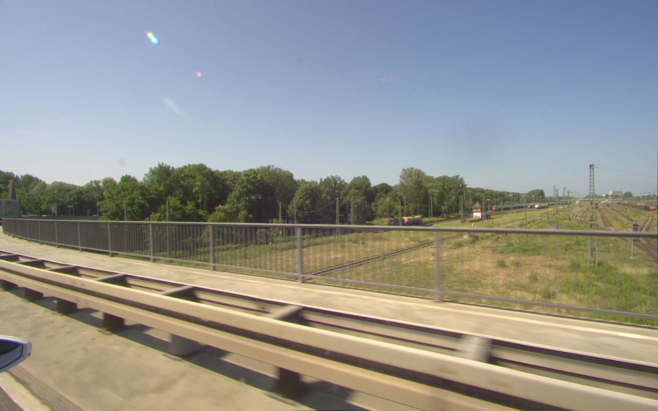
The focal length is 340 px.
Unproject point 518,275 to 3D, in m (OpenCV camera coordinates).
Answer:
(25.02, 8.08, 44.67)

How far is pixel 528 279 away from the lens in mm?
41482

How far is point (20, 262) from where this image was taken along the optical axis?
530 cm

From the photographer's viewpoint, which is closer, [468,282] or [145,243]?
[145,243]

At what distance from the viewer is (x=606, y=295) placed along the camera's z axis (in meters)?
32.3

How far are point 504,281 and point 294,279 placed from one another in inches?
1050

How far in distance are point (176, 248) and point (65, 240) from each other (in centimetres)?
726

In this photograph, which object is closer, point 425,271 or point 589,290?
point 589,290

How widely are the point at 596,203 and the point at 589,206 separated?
31.8 inches

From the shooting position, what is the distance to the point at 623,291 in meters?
33.4

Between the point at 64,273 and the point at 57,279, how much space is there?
15 centimetres

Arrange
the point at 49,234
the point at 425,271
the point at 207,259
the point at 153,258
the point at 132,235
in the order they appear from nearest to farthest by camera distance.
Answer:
the point at 207,259 < the point at 153,258 < the point at 132,235 < the point at 49,234 < the point at 425,271

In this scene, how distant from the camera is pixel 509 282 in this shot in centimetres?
4016

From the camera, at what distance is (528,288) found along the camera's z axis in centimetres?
3814

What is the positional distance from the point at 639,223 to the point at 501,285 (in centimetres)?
3338

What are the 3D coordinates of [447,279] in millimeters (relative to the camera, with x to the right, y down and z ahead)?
(14982, 8313, 42631)

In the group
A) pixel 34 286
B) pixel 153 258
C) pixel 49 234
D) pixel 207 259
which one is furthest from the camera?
pixel 49 234

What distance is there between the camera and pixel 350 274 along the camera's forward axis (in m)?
46.8

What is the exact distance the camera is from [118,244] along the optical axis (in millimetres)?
9522

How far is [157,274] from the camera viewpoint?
687 centimetres

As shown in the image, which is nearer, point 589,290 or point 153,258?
point 153,258

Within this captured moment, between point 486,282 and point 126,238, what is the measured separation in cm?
4094

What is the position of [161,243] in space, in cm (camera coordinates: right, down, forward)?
(-406, 73, 812)
